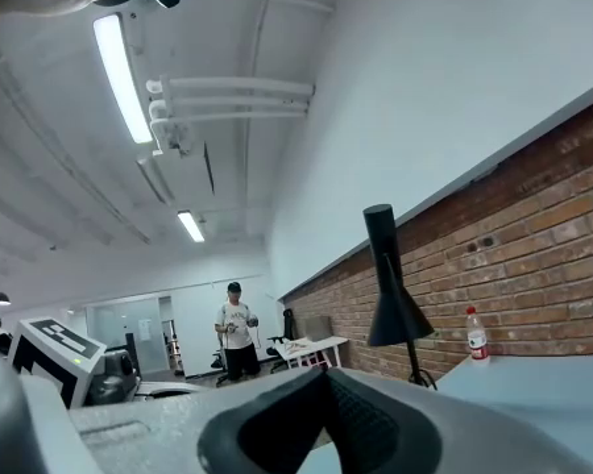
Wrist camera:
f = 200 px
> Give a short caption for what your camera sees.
Robot gripper's view of a brick-walled workspace
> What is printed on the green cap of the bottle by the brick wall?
The bottle's cap is red, not green, and no print can be made out on it.
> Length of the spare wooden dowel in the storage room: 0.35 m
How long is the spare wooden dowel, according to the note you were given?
0.35 m
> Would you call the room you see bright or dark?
Bright
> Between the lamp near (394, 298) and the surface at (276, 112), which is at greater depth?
The surface at (276, 112).
